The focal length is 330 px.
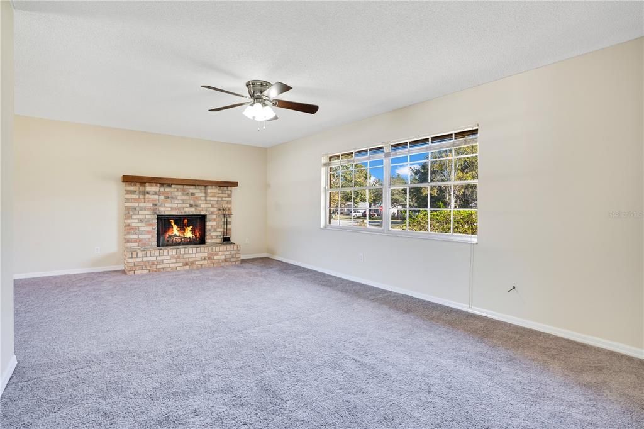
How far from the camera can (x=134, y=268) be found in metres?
5.60

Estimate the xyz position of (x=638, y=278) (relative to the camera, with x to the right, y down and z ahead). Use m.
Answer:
(2.60, 0.52, 2.68)

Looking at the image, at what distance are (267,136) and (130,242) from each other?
3.24 meters

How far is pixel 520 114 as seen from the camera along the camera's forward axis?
11.1ft

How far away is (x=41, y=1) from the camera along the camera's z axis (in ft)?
7.36

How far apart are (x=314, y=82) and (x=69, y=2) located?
86.2 inches

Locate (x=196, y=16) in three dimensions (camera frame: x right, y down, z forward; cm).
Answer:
(-92, -146, 239)

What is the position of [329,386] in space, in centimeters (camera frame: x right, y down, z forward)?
(5, 115, 218)

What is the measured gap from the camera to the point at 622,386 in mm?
2232

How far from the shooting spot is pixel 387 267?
476 cm

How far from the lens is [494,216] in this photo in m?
3.60

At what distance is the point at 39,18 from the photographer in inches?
96.8

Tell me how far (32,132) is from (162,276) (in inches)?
122

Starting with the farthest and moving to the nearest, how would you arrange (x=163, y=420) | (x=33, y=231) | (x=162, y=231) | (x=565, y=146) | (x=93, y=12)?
(x=162, y=231)
(x=33, y=231)
(x=565, y=146)
(x=93, y=12)
(x=163, y=420)

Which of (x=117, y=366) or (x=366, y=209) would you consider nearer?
(x=117, y=366)

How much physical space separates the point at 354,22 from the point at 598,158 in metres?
2.44

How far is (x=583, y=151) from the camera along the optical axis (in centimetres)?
296

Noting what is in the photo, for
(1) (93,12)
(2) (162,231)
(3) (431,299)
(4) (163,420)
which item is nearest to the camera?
(4) (163,420)

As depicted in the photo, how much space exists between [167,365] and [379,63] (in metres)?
3.20

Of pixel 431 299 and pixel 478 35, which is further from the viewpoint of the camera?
pixel 431 299

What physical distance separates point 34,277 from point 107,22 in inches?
187

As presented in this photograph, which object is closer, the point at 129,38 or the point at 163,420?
the point at 163,420

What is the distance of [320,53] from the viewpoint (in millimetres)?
2969
